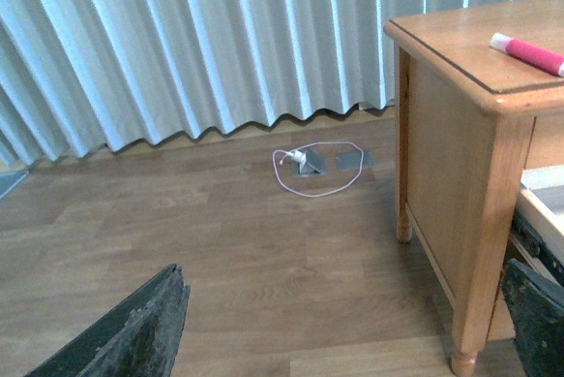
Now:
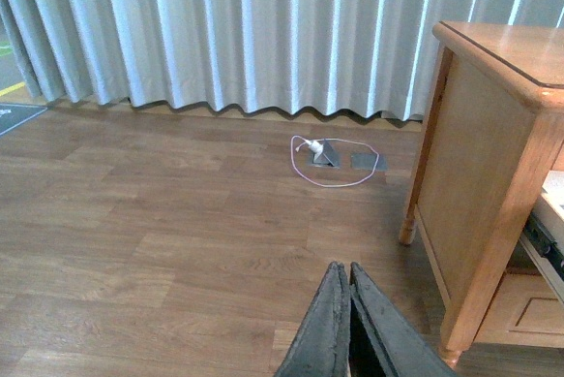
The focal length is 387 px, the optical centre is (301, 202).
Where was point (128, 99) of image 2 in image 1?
[105, 145]
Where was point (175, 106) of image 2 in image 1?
[154, 142]
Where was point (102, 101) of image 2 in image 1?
[80, 153]
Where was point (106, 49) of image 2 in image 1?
[73, 102]
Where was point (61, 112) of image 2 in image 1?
[42, 174]
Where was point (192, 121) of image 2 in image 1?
[172, 155]
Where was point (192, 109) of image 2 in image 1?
[171, 141]
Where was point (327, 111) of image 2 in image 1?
[304, 116]
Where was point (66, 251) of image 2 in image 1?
[71, 321]
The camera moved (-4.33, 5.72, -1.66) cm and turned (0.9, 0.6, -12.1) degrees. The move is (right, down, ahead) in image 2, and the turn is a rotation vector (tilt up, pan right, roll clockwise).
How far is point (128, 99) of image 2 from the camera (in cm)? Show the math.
Match in image 1: (105, 145)
Lens distortion: small
Without the rotation = (105, 145) rotated by (-0.9, -0.6, 12.1) degrees = (116, 111)
Shift in x = 116 - 128 = -12 px
Pixels from centre = 116 - 301 = -185 px
Depth = (focal length * move right - pixels from centre * move ahead) / shift = (387 * (-4.33) - (-185) * (-1.66)) / (-12) = (-1675.71 - 307.1) / (-12) = -1982.81 / (-12) = 165.2 cm
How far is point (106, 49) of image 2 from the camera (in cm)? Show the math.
Match in image 1: (73, 102)
Lens distortion: small
Without the rotation = (73, 102) rotated by (-0.9, -0.6, 12.1) degrees = (94, 62)
Shift in y = 62 - 49 = 13 px
Pixels from centre = 62 - 202 = -140 px
Depth = (focal length * move down - pixels from centre * move ahead) / shift = (387 * 5.72 - (-140) * (-1.66)) / 13 = (2213.64 - 232.4) / 13 = 1981.24 / 13 = 152.4 cm
